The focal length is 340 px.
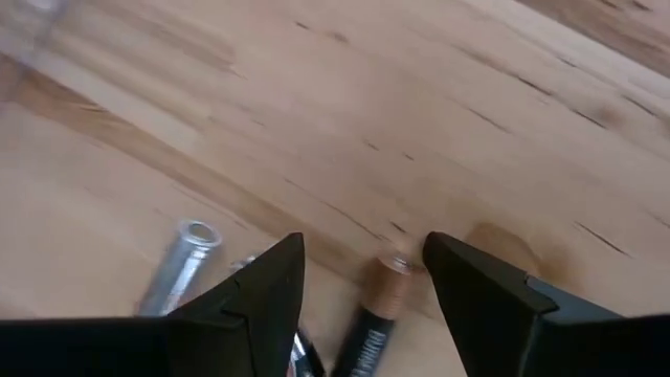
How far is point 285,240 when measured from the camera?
0.330 feet

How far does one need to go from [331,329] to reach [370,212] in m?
0.043

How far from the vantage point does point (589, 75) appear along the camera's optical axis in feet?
0.300

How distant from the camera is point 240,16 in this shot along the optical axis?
10.2 cm

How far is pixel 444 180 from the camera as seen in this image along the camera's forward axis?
4.04 inches

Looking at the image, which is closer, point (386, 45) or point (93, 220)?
point (386, 45)

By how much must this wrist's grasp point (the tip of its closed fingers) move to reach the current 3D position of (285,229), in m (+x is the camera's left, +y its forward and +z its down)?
(0.029, 0.004, -0.005)

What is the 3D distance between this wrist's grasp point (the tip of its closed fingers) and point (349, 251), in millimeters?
8

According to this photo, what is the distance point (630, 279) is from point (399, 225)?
7.0 centimetres

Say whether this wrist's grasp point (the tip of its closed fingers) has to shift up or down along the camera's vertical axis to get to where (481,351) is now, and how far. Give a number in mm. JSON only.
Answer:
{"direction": "down", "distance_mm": 18}

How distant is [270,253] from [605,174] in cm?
9.6

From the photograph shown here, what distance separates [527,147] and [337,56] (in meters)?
0.061

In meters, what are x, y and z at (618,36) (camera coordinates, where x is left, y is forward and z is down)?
(-0.073, 0.089, -0.040)

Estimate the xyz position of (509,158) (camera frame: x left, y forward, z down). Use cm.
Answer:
(-4.9, 9.9, -0.9)

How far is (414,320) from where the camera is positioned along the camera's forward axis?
0.113 meters

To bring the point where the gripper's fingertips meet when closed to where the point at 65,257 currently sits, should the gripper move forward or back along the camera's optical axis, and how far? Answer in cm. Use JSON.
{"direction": "forward", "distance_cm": 1.9}

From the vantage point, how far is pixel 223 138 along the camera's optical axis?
110mm

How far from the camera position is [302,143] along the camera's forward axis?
0.350 feet

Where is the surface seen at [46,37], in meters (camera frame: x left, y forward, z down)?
(0.098, 0.112, -0.050)

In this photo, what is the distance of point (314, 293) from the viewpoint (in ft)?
0.379

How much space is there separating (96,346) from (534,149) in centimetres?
10.6

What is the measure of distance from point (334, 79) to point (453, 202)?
5.2cm

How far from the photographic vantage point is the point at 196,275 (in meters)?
0.119

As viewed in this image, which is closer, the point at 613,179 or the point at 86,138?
the point at 613,179
